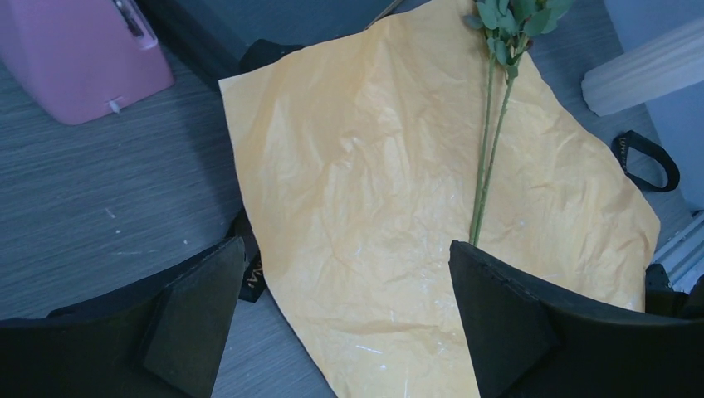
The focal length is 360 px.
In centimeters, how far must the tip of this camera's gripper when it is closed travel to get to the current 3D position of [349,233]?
23.7

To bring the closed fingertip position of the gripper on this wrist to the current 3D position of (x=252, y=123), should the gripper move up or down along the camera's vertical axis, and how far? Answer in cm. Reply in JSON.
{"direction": "up", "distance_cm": 7.2}

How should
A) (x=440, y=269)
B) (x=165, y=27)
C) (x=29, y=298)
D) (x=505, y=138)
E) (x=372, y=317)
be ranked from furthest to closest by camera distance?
(x=505, y=138) → (x=440, y=269) → (x=372, y=317) → (x=165, y=27) → (x=29, y=298)

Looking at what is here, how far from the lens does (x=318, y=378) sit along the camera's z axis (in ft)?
1.180

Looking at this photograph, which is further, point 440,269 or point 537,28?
point 537,28

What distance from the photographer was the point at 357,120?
0.381 metres

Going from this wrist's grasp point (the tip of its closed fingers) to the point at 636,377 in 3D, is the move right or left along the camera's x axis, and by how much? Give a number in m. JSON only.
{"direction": "right", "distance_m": 0.048}

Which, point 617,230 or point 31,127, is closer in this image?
point 31,127

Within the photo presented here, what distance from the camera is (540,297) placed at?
3.25 inches

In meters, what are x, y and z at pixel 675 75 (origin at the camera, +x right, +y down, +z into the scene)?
(0.445, -0.172, 0.488)

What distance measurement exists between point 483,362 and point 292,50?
27.0 centimetres

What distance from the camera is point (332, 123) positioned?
0.347 meters

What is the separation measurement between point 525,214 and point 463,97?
18.2 centimetres

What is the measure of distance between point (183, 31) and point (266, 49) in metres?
0.080

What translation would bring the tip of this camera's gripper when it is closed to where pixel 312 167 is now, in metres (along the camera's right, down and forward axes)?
(-0.032, -0.048, 0.173)

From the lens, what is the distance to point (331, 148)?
0.347 m

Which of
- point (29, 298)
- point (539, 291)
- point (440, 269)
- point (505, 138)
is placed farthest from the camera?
point (505, 138)

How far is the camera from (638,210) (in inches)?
20.68

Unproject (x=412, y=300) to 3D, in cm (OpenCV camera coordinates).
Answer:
(6.9, 11.5, 41.0)

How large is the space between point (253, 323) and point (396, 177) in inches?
8.65

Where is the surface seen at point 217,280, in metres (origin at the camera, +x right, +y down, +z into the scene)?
(-0.044, 0.026, 0.117)

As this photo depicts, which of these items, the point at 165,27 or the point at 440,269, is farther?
the point at 440,269

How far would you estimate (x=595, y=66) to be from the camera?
0.626 meters

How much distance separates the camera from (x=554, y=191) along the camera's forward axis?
51.4 cm

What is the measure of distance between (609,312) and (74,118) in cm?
38.7

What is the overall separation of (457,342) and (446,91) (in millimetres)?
321

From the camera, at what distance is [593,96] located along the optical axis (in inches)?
22.94
